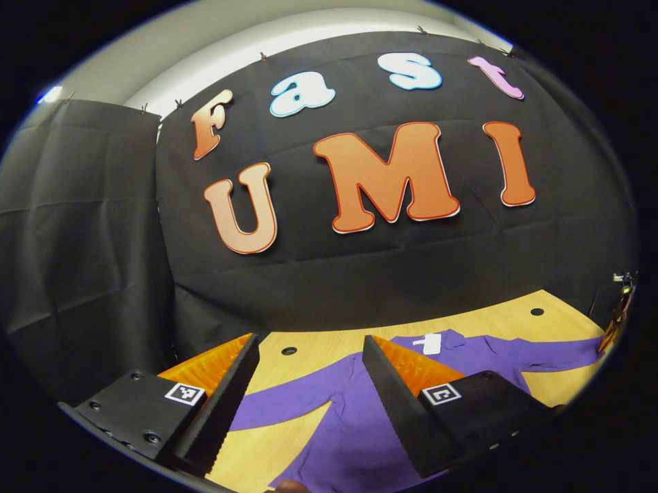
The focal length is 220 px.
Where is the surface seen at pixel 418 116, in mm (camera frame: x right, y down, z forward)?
(279, -443, 510)

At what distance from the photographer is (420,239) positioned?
617 mm

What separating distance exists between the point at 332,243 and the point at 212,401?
639 millimetres

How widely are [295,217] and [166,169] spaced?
0.805m

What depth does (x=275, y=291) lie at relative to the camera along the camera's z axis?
805mm

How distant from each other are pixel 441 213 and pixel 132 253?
121.6cm

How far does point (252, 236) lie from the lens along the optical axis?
76.3 centimetres

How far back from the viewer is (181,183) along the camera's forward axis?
82.4cm

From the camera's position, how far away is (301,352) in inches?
26.06

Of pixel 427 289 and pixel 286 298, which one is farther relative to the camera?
pixel 286 298

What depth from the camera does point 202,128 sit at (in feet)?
2.491

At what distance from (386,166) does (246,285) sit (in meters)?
0.710

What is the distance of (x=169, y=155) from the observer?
0.823m

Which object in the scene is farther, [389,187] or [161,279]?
[161,279]

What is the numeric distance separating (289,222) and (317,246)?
126 millimetres

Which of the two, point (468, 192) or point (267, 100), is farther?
point (267, 100)

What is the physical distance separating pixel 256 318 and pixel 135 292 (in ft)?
1.912

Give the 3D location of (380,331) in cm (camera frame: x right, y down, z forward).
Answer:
(19.1, 34.3, 71.8)

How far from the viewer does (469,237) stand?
57.6 cm

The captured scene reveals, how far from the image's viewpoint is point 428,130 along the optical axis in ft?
1.671

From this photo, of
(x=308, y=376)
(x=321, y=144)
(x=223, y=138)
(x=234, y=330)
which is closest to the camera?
(x=308, y=376)

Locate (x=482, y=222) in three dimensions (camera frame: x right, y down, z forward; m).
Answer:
(0.471, -0.086, 0.551)

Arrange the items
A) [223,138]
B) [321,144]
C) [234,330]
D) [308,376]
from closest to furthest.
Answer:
[308,376]
[321,144]
[223,138]
[234,330]
